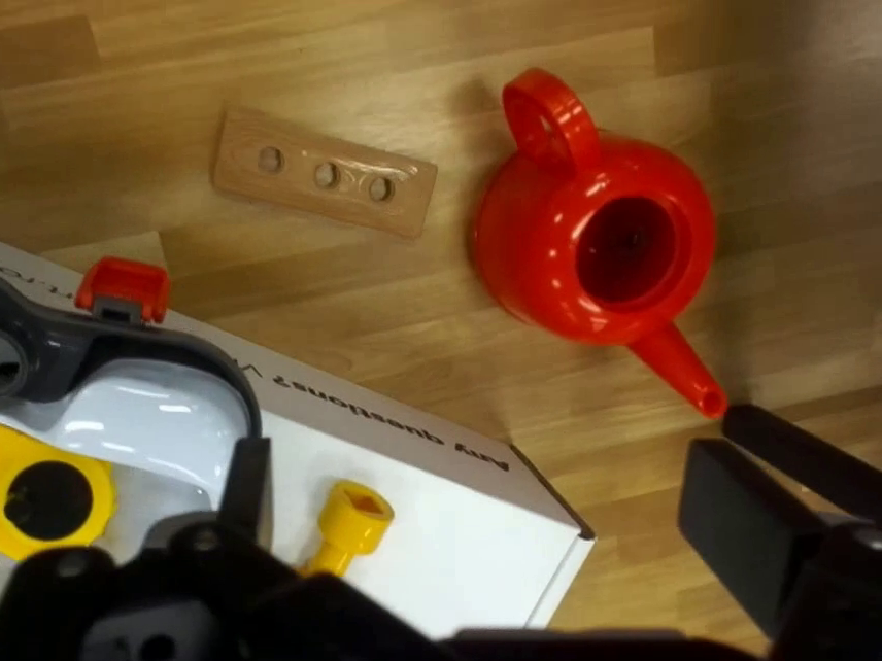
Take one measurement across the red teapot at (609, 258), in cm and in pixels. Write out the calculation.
True size ≈ 9.8 cm
Edge pixels: (567, 339), (666, 150)
Size in pixels = √((666 - 567)² + (339 - 150)²) = 213 px
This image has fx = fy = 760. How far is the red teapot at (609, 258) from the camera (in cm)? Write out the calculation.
Depth = focal length · true size / size in pixels = 760 · 9.8 / 213 = 35.0 cm
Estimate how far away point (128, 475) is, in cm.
30.8
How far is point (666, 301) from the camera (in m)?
0.363
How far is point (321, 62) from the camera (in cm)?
38.6
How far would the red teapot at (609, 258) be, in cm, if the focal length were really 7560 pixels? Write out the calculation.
Depth = focal length · true size / size in pixels = 7560 · 9.8 / 213 = 347.8 cm
